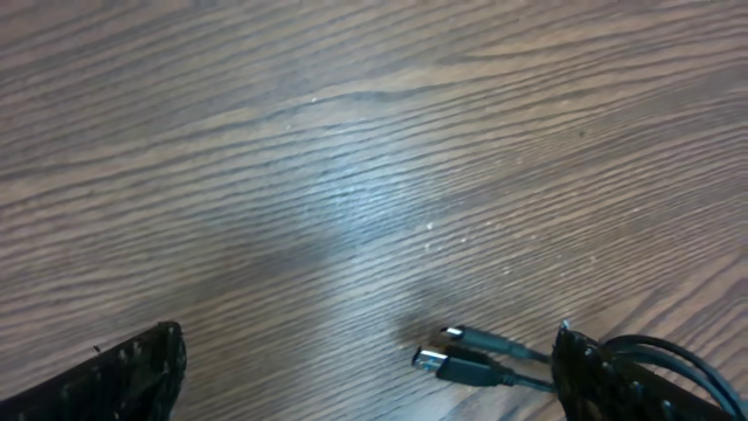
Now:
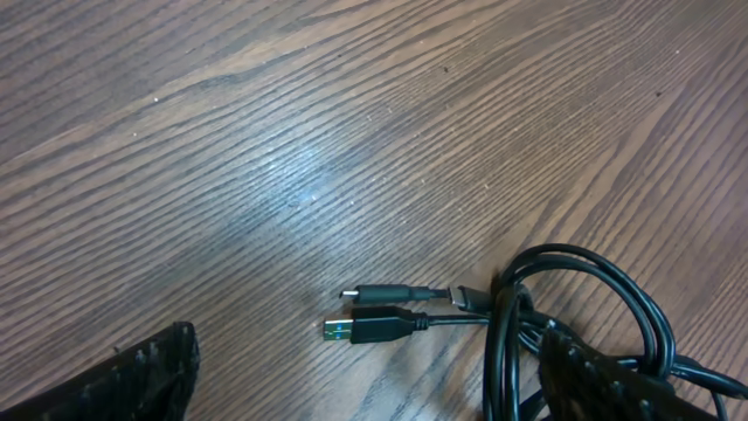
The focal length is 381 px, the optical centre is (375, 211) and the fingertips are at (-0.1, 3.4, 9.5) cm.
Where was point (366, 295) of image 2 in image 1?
[468, 337]
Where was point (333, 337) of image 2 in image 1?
[422, 367]
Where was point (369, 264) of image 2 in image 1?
[464, 304]
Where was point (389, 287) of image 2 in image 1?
[490, 335]
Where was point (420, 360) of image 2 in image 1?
[489, 412]
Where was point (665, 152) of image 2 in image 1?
out of view
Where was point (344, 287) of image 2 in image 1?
[436, 319]
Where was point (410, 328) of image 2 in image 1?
[498, 380]
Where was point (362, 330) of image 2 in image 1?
[452, 369]
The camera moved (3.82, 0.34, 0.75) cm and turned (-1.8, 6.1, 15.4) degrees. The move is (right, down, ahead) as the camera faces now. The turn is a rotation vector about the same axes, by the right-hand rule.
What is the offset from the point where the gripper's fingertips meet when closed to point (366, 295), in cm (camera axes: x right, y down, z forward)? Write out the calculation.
In image 1: (468, 337)
Lens distortion: small
Without the rotation = (468, 337) rotated by (1.8, -6.1, -15.4) degrees = (453, 298)
Parallax in x = 453 - 366 = 87 px
Pixels from centre = 453 - 375 = 78 px
Depth = (focal length * move right - pixels from centre * move ahead) / parallax = (381 * 3.82 - 78 * 0.75) / 87 = (1455.42 - 58.5) / 87 = 1396.92 / 87 = 16.1 cm
Right of the camera = (x - centre x) * depth / focal length = (366 - 375) * 16.1 / 381 = -0.4 cm
Down from the camera = (y - centre y) * depth / focal length = (295 - 211) * 16.1 / 381 = 3.5 cm
From the fingertips = (right, down, depth) - fingertips = (-0.4, 3.5, 16.1) - (-0.1, 3.4, 9.5) = (-0.3, 0.1, 6.6) cm
Would closing now pinch that exact spot? no
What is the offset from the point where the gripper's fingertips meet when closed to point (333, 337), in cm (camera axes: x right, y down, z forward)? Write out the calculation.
In image 1: (422, 367)
Lens distortion: small
Without the rotation = (422, 367) rotated by (1.8, -6.1, -15.4) degrees = (418, 339)
Parallax in x = 418 - 333 = 85 px
Pixels from centre = 418 - 375 = 43 px
Depth = (focal length * move right - pixels from centre * move ahead) / parallax = (381 * 3.82 - 43 * 0.75) / 85 = (1455.42 - 32.25) / 85 = 1423.17 / 85 = 16.7 cm
Right of the camera = (x - centre x) * depth / focal length = (333 - 375) * 16.7 / 381 = -1.8 cm
Down from the camera = (y - centre y) * depth / focal length = (337 - 211) * 16.7 / 381 = 5.5 cm
From the fingertips = (right, down, depth) - fingertips = (-1.8, 5.5, 16.7) - (-0.1, 3.4, 9.5) = (-1.7, 2.1, 7.2) cm
Would closing now pinch that exact spot? no
